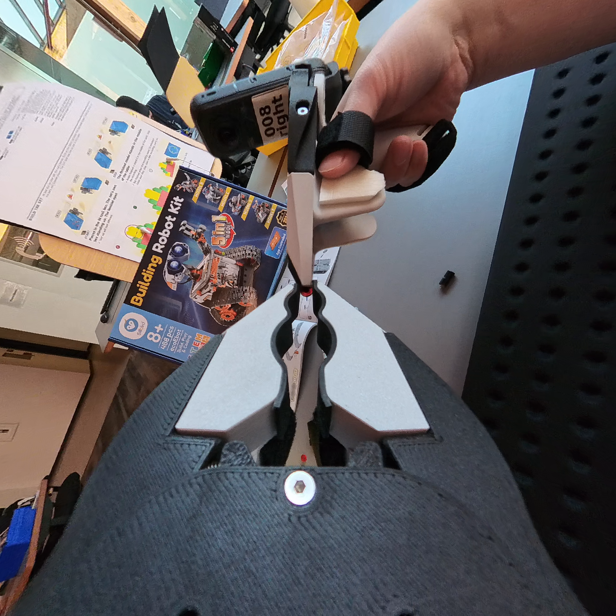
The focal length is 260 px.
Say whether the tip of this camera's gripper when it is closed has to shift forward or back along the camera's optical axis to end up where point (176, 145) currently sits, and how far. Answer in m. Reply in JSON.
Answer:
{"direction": "forward", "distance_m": 0.394}

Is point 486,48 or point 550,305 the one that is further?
point 550,305

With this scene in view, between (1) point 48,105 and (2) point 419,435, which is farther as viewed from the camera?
(1) point 48,105

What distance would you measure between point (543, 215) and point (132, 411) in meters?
4.009

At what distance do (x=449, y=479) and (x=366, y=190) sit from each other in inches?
5.56

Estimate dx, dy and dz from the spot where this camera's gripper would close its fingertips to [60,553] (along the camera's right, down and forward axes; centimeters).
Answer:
(-4.2, 5.7, -10.8)

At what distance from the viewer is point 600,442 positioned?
0.159 metres

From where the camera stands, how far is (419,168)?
0.183m

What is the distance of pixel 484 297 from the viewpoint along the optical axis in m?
0.229

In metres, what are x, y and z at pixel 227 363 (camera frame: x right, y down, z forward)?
(-0.026, 0.018, 0.083)

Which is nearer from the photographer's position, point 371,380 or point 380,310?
point 371,380

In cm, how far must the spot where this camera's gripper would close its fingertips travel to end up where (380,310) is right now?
19.4

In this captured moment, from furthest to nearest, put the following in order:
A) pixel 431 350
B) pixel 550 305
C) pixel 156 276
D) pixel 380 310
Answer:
pixel 156 276 > pixel 380 310 > pixel 431 350 > pixel 550 305

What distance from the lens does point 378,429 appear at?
6.4 cm

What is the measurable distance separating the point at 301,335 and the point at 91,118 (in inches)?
22.52

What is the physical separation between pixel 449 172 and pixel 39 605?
40.4cm

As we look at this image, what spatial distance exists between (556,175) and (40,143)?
29.42 inches

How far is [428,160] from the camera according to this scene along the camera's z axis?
18.3cm

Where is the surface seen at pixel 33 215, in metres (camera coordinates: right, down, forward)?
(-0.464, -0.156, 0.437)

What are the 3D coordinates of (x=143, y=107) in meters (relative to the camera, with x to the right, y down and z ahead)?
(-1.277, -1.559, 2.011)

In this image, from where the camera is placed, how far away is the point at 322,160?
0.155 metres

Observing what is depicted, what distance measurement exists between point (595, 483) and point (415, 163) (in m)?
0.230

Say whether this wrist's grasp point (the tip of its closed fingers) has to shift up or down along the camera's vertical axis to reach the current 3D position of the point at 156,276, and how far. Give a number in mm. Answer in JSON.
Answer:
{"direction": "up", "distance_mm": 38}

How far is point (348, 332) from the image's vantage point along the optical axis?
96 millimetres

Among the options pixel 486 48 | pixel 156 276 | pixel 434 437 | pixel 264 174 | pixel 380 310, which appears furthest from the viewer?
pixel 264 174

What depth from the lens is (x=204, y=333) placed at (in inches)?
17.17

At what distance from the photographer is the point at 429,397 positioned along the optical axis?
72 mm
